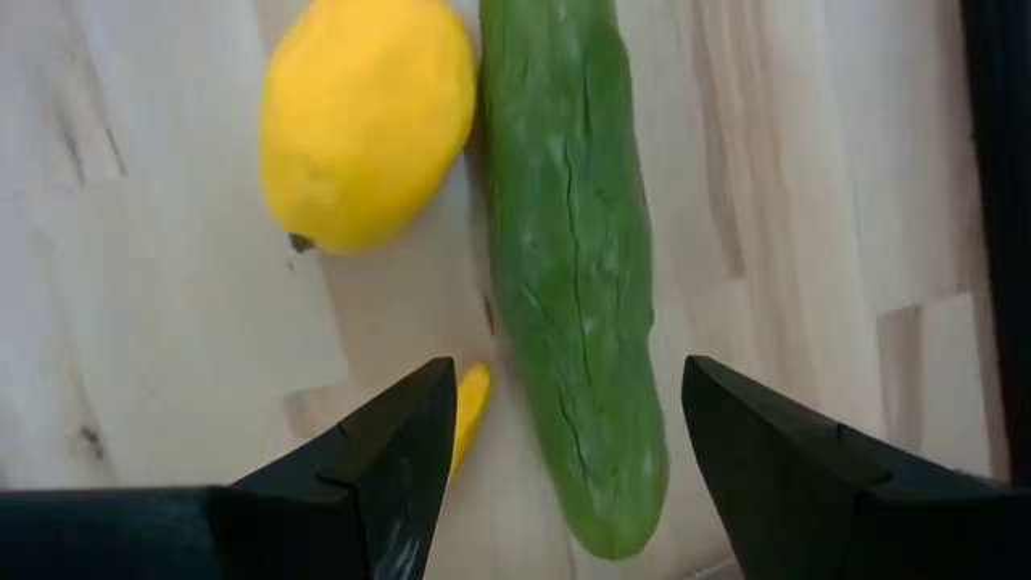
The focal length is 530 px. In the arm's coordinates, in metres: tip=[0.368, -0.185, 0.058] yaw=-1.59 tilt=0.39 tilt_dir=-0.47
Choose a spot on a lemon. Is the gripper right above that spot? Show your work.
Lemon: at (369, 120)
Where the gripper would land: (542, 362)
Error right in the image ≈ -0.042 m
Error up in the image ≈ 0.056 m
Image right, in the arm's axes = (cos(yaw), sin(yaw)) = (cos(-1.59), sin(-1.59)) = (-0.019, -1.000)
Image up, in the arm's axes = (-sin(yaw), cos(yaw)) = (1.000, -0.019)
Move = error right × image right + error up × image up = -0.042 × (-0.019, -1.000) + 0.056 × (1.000, -0.019) = (0.057, 0.041) m
Target = tip + move = (0.368, -0.185) + (0.057, 0.041) = (0.425, -0.144) m
Length of the move = √(0.057² + 0.041²) = 0.070 m
Lined up (within 0.02 m)? 0.070 ≥ 0.02, so no
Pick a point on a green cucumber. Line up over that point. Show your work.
Green cucumber: at (574, 276)
Where the gripper would land: (542, 362)
Error right in the image ≈ 0.007 m
Error up in the image ≈ 0.023 m
Image right, in the arm's axes = (cos(yaw), sin(yaw)) = (cos(-1.59), sin(-1.59)) = (-0.019, -1.000)
Image up, in the arm's axes = (-sin(yaw), cos(yaw)) = (1.000, -0.019)
Move = error right × image right + error up × image up = 0.007 × (-0.019, -1.000) + 0.023 × (1.000, -0.019) = (0.023, -0.007) m
Target = tip + move = (0.368, -0.185) + (0.023, -0.007) = (0.391, -0.192) m
Length of the move = √(0.023² + (-0.007)²) = 0.024 m
Already lined up (within 0.02 m)? 0.024 ≥ 0.02, so no
